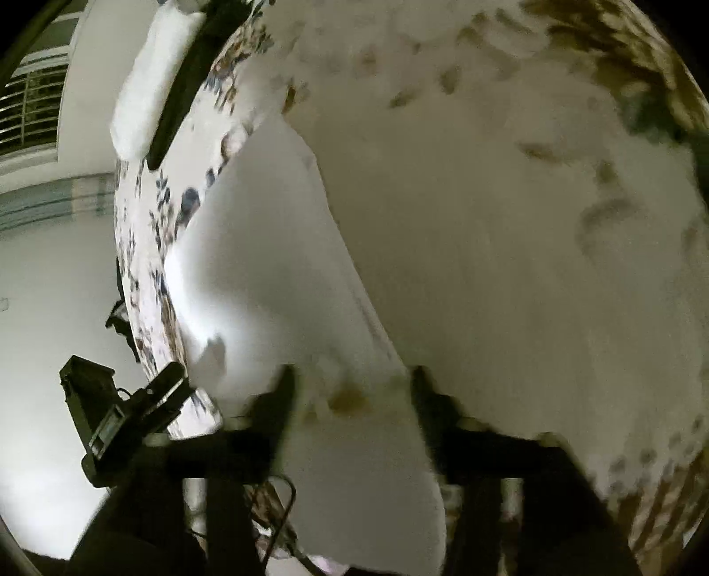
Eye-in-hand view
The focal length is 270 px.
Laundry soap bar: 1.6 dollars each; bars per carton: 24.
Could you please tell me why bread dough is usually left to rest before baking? Bread dough is left to rest so that the yeast can make it rise.
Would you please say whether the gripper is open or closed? The gripper is open.
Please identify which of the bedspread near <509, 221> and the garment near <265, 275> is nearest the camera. bedspread
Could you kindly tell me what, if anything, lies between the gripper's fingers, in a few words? A piece of white fabric
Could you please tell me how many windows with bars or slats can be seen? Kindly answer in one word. One
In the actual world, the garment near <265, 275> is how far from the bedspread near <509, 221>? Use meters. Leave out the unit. 0.162
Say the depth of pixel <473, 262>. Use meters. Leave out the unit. 0.110
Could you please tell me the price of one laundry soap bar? One laundry soap bar costs 1.6 dollars.
